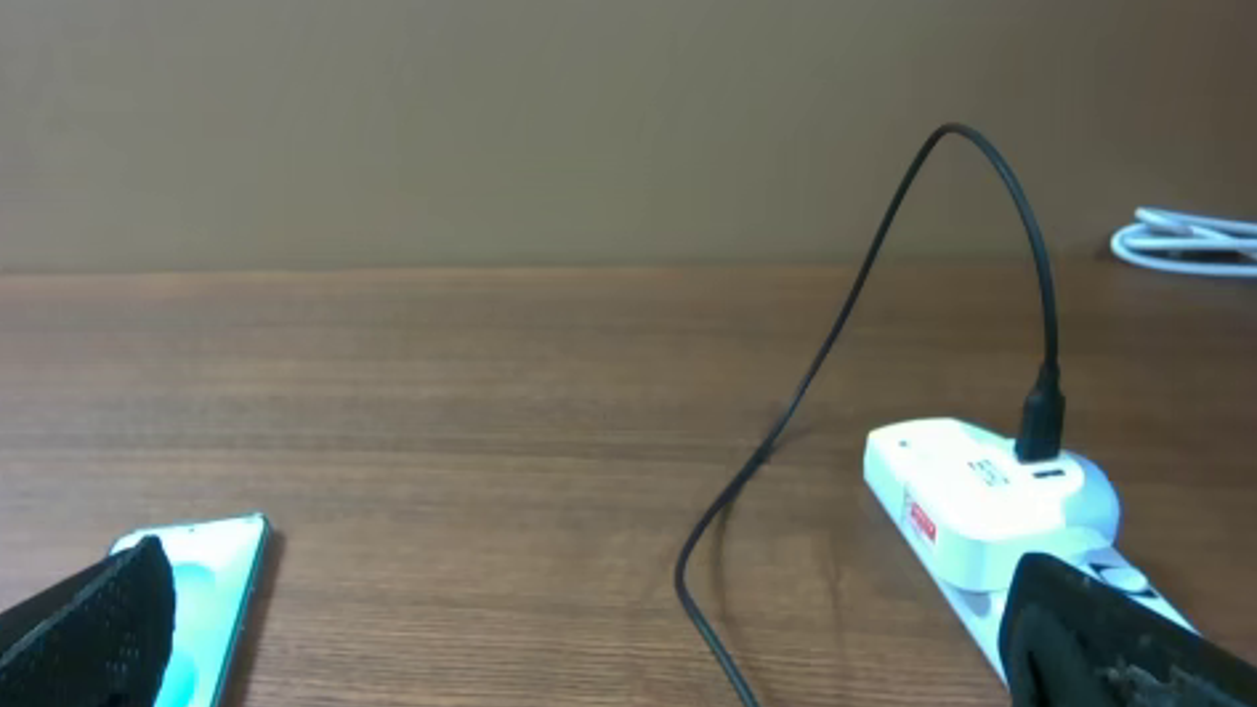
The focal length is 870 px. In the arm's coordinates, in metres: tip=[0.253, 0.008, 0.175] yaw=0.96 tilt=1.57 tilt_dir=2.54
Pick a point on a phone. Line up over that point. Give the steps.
Phone: at (216, 596)
Where the gripper would land: below the image
Gap right in the image ≈ -0.159 m
Gap up in the image ≈ 0.182 m
Image right, in the arm's axes = (cos(yaw), sin(yaw)) = (cos(0.96), sin(0.96)) = (0.574, 0.819)
Image up, in the arm's axes = (-sin(yaw), cos(yaw)) = (-0.819, 0.574)
Move = gap right × image right + gap up × image up = -0.159 × (0.574, 0.819) + 0.182 × (-0.819, 0.574) = (-0.240, -0.026) m
New position = tip + move = (0.253, 0.008) + (-0.240, -0.026) = (0.013, -0.018) m
Distance to move = √((-0.240)² + (-0.026)²) = 0.241 m
Lined up to begin with (within 0.02 m)? 0.241 ≥ 0.02, so no
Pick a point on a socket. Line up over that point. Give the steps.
Socket: at (971, 485)
Where the gripper would land: below the image
Gap right in the image ≈ 0.128 m
Gap up in the image ≈ 0.178 m
Image right, in the arm's axes = (cos(yaw), sin(yaw)) = (cos(0.96), sin(0.96)) = (0.574, 0.819)
Image up, in the arm's axes = (-sin(yaw), cos(yaw)) = (-0.819, 0.574)
Move = gap right × image right + gap up × image up = 0.128 × (0.574, 0.819) + 0.178 × (-0.819, 0.574) = (-0.072, 0.207) m
New position = tip + move = (0.253, 0.008) + (-0.072, 0.207) = (0.181, 0.215) m
Distance to move = √((-0.072)² + 0.207²) = 0.219 m
Lined up to begin with (within 0.02 m)? 0.219 ≥ 0.02, so no
